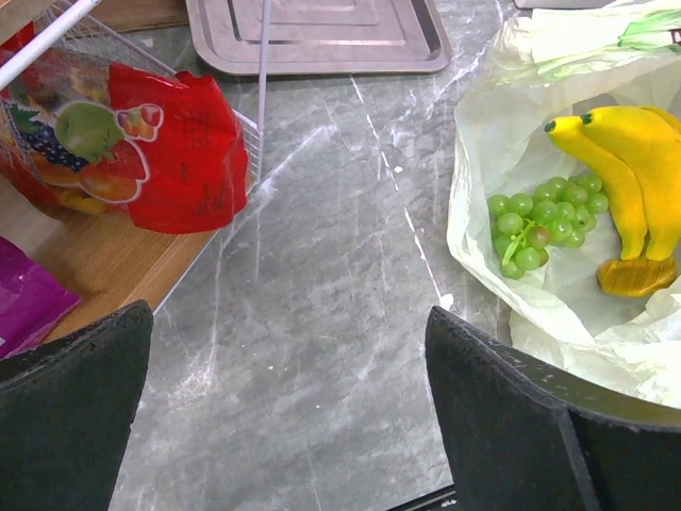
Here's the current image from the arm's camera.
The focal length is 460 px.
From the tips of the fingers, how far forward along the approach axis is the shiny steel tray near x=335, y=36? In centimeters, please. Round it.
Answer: about 37cm
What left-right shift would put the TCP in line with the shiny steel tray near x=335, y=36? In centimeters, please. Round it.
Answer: 3cm right
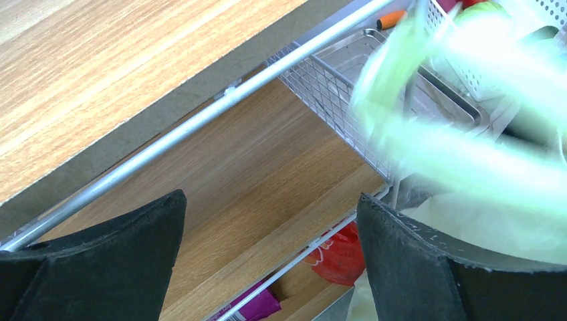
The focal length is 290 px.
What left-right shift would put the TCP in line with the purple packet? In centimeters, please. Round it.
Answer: 2cm left
